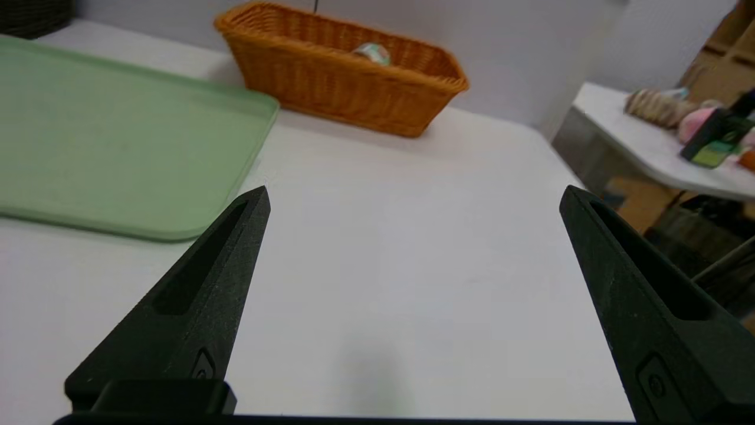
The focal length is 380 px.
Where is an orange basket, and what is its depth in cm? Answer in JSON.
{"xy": [292, 46], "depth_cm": 39.6}
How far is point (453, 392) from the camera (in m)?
0.220
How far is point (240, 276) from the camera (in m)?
0.096
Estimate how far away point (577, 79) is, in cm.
61.7
